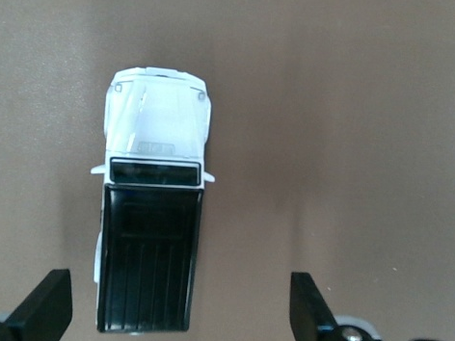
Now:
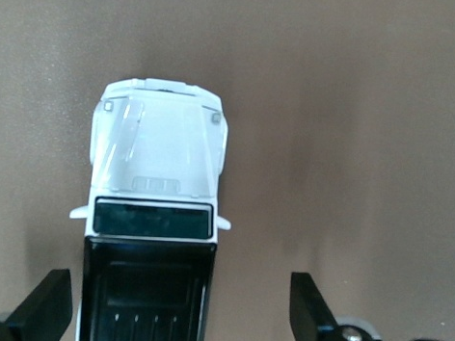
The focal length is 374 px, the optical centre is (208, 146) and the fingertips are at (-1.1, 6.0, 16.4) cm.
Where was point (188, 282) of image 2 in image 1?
[182, 218]
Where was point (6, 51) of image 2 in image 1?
[33, 48]
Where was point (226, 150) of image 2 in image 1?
[210, 124]
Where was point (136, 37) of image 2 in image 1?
[137, 35]
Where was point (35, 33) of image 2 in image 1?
[56, 33]
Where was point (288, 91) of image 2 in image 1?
[260, 77]
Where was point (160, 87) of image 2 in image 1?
[157, 73]
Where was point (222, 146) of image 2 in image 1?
[206, 119]
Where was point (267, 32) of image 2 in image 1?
[241, 29]
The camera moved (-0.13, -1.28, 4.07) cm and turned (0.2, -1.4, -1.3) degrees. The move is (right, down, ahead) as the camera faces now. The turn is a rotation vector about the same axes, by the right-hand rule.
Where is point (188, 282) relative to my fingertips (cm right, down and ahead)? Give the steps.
In image 1: (182, 218)
Lens distortion: small
With the camera's turn undone = (182, 218) rotated by (-0.2, 1.4, 1.3) degrees = (190, 219)
Parallax in y = 219 - 282 = -63 px
Pixels from centre = 219 - 146 = 73 px
Depth = (focal length × move down - pixels from centre × move ahead) / parallax = (374 × (-1.28) - 73 × 4.07) / (-63) = (-478.72 - 297.11) / (-63) = -775.83 / (-63) = 12.3 cm
Right of the camera = (x - centre x) × depth / focal length = (188 - 208) × 12.3 / 374 = -0.7 cm
Down from the camera = (y - centre y) × depth / focal length = (282 - 146) × 12.3 / 374 = 4.5 cm
From the fingertips = (right, down, depth) - fingertips = (-0.7, 4.5, 12.3) - (-1.1, 6.0, 16.4) = (0.4, -1.5, -4.1) cm
Between the fingers? no
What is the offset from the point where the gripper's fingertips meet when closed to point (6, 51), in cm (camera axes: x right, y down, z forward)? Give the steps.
In image 1: (33, 48)
Lens distortion: small
With the camera's turn undone = (33, 48) rotated by (-0.2, 1.4, 1.3) degrees = (46, 47)
Parallax in x = 46 - 6 = 40 px
Pixels from centre = 46 - 208 = -162 px
Depth = (focal length × move right - pixels from centre × move ahead) / parallax = (374 × (-0.13) - (-162) × 4.07) / 40 = (-48.62 - (-659.34)) / 40 = 610.72 / 40 = 15.3 cm
Right of the camera = (x - centre x) × depth / focal length = (6 - 208) × 15.3 / 374 = -8.3 cm
Down from the camera = (y - centre y) × depth / focal length = (51 - 146) × 15.3 / 374 = -3.9 cm
From the fingertips = (right, down, depth) - fingertips = (-8.3, -3.9, 15.3) - (-1.1, 6.0, 16.4) = (-7.2, -9.9, -1.1) cm
Between the fingers? no
